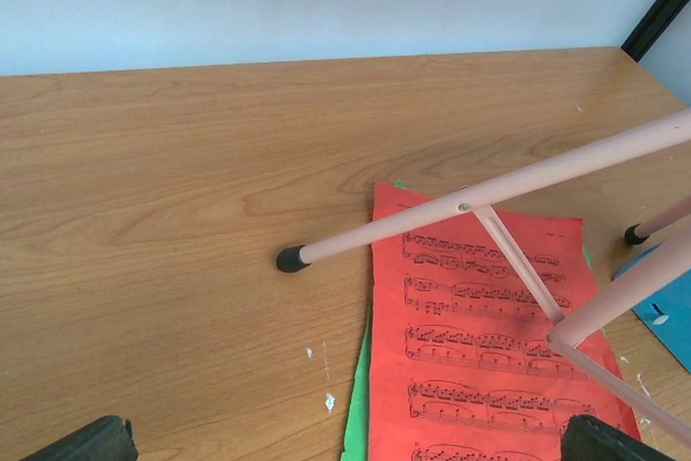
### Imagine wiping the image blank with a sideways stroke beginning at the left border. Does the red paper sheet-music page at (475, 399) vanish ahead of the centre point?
no

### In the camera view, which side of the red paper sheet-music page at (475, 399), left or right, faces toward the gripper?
left

